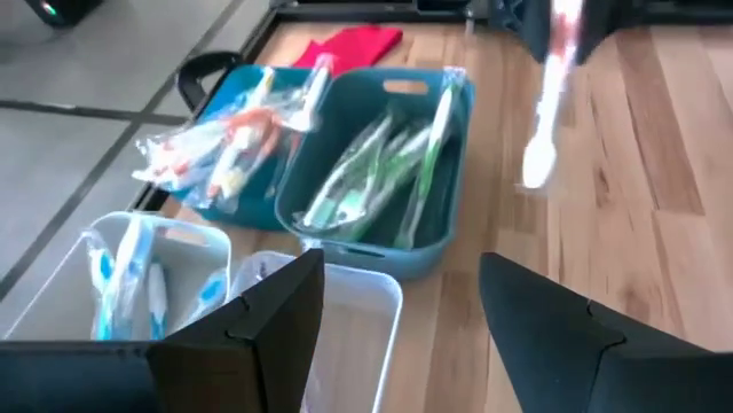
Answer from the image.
Describe the move, relative to the hand, that would put the fingertips at the blue bin at (357, 98). A rough figure will do.
Left by 1 inch; up by 1 inch; forward by 13 inches
Describe the move, relative to the hand, that would put the fingertips at the toothbrush at (564, 63). A rough figure will do.
Right by 3 inches; up by 2 inches; forward by 3 inches
Distance between end-effector fingertips and the white bin at (191, 247)? A rough figure will do.
Around 11 inches
